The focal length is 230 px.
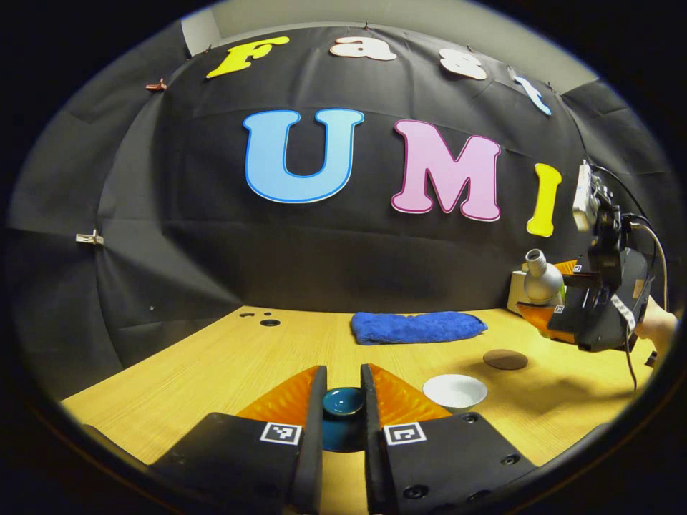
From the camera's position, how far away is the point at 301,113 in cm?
53.7

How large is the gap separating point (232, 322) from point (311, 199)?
42.3 centimetres

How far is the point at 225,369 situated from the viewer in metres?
0.292

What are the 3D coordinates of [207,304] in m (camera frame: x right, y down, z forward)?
(-0.437, 0.167, 0.627)

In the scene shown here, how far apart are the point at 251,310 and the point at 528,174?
109.7 centimetres

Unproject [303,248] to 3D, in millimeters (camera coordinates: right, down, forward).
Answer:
(-112, -29, 628)

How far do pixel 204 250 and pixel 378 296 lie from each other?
549 millimetres

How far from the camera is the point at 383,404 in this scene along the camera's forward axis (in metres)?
0.085

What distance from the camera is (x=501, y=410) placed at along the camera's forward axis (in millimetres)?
183

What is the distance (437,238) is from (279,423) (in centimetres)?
65.6

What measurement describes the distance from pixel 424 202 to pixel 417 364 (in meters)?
0.472

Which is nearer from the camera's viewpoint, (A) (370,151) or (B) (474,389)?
(B) (474,389)

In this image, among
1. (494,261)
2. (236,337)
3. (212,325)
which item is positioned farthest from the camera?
(494,261)

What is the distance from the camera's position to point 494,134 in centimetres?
55.9

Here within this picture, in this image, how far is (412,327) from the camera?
0.502m

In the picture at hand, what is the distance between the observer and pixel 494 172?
0.578 m

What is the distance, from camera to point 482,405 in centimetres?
20.7

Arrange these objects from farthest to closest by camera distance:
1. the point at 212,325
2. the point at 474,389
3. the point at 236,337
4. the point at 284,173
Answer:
the point at 284,173
the point at 212,325
the point at 236,337
the point at 474,389

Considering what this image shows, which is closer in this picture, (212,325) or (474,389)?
(474,389)

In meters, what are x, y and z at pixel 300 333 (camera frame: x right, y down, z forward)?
(-0.102, 0.204, 0.507)

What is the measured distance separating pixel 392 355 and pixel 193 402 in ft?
1.191

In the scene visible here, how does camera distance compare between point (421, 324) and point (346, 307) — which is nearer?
point (421, 324)

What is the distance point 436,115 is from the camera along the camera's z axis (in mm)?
551
